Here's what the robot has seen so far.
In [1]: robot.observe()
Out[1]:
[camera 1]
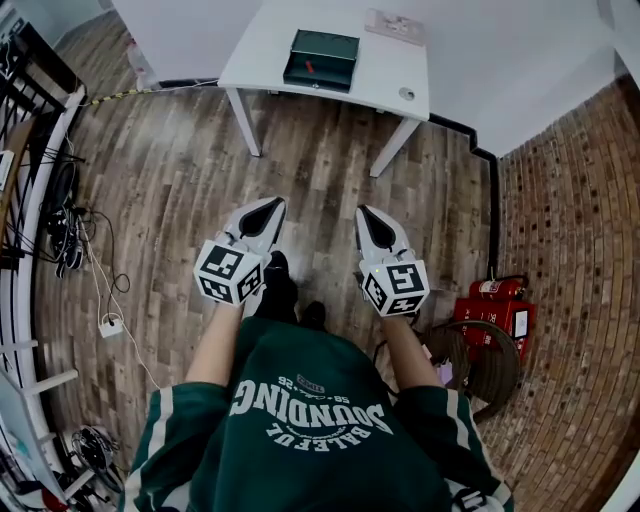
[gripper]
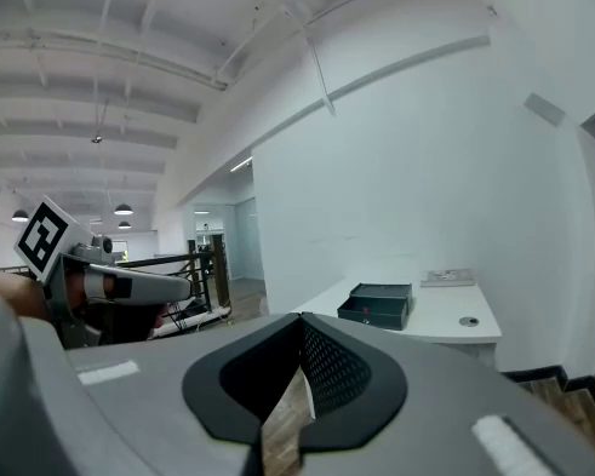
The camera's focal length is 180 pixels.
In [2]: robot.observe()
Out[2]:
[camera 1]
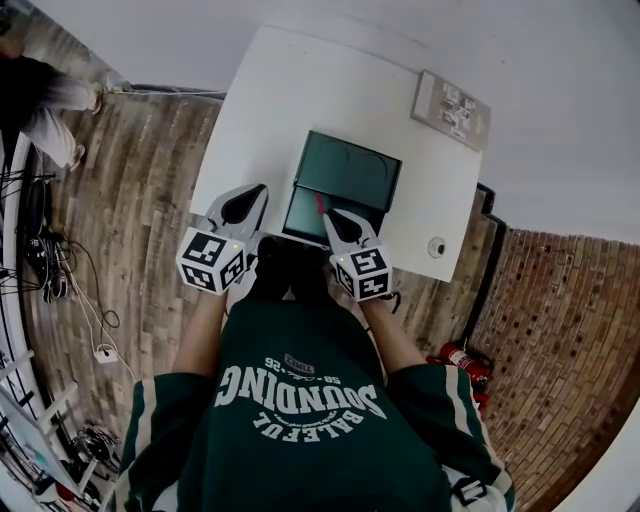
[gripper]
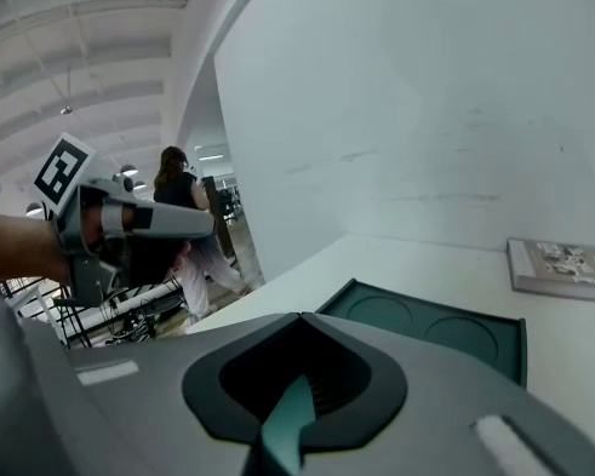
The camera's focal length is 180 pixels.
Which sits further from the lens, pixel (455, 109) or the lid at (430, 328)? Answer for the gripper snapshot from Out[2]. Looks like pixel (455, 109).
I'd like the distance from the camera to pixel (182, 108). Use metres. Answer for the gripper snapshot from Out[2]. I'd estimate 1.70 m.
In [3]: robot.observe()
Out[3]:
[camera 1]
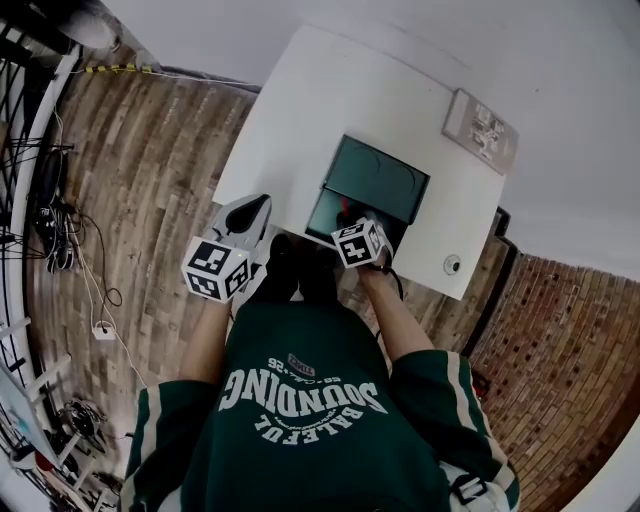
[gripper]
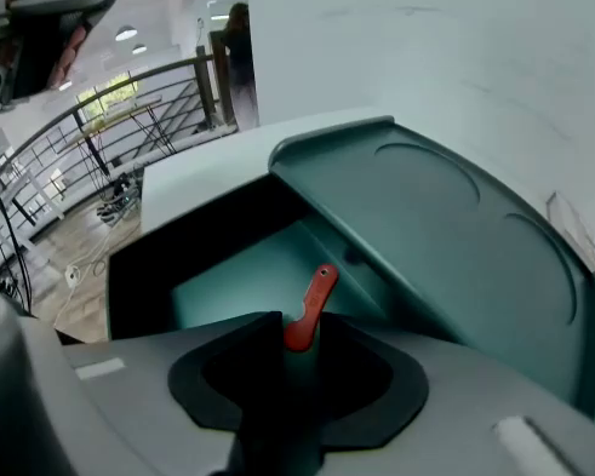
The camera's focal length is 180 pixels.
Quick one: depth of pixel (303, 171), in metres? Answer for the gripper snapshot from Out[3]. Estimated at 0.11 m.
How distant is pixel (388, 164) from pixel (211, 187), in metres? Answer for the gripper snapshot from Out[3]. Close to 0.19 m.
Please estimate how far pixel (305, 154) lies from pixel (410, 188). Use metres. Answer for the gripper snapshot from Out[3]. Close to 0.07 m.
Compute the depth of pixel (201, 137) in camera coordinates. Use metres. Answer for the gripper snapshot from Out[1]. I'd estimate 2.59 m.
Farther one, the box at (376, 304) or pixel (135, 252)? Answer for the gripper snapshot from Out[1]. That would be pixel (135, 252).
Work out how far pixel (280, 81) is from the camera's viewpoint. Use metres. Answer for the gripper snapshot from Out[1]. It's about 1.40 m away.
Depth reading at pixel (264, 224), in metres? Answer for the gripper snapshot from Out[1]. About 1.73 m.
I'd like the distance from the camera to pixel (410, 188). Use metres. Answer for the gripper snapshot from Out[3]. Roughly 0.10 m from the viewpoint.
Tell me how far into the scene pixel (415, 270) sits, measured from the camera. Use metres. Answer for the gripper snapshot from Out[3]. 0.07 m from the camera.
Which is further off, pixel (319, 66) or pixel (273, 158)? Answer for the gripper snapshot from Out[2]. pixel (273, 158)
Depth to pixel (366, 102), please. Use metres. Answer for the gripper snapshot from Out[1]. About 0.99 m from the camera.
